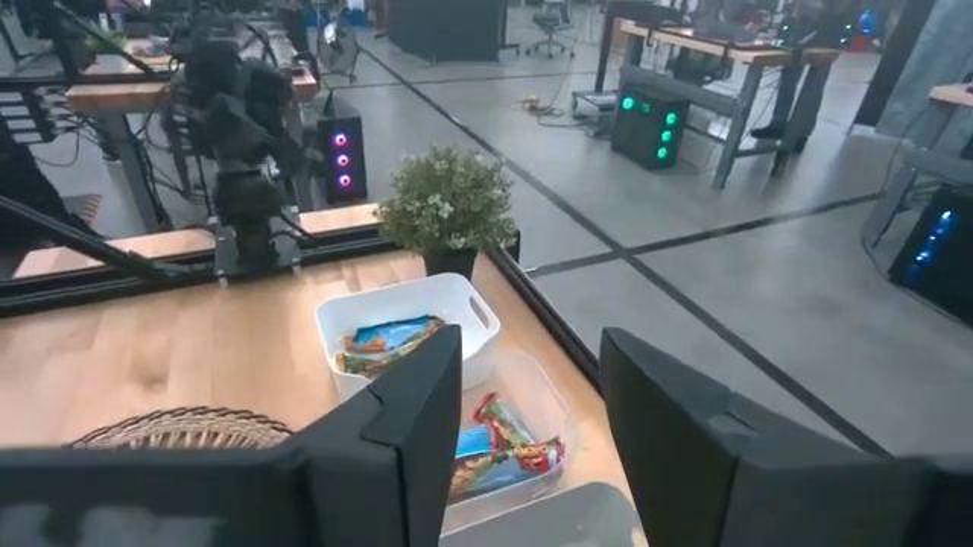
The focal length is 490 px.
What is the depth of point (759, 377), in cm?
187.9
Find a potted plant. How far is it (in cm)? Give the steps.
Position in the image: (444, 215)
Opposite edges: (404, 164), (494, 247)
Size in the image = sqrt((494 - 404)**2 + (247 - 164)**2) = 122 px
Physical size ~ 16.5 cm
Distance from the camera = focal length * physical size / size in the image = 490 * 16.5 / 122 = 66.3 cm
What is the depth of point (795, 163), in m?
3.93
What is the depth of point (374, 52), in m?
5.29
